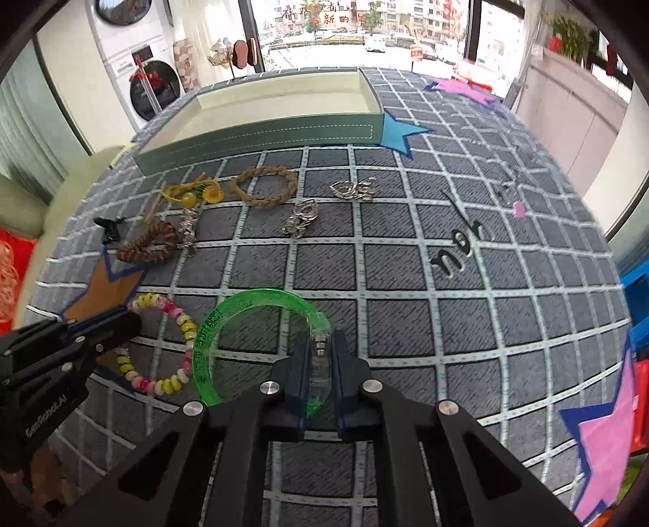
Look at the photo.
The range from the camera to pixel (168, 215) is 19.6 centimeters.
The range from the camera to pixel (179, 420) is 5.6 centimeters.
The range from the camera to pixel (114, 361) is 12.9 centimeters.
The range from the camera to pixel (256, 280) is 15.3 centimeters.
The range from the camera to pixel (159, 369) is 12.7 centimeters.
